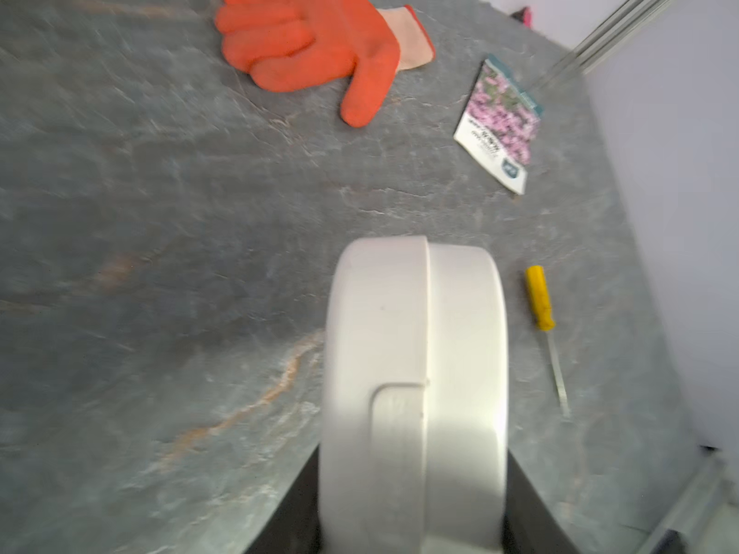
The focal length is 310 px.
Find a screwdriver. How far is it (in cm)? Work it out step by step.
Location: (537, 287)
Endpoints: (532, 266), (566, 418)
Size in pixels = √((566 − 532)² + (418 − 266)²) = 156 px
Real size ≈ 16.5 cm
Distance = focal length × real size ÷ size in pixels = 310 × 16.5 ÷ 156 = 32.8 cm
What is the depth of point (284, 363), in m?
0.211
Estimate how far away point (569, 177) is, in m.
0.486
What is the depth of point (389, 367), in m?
0.064
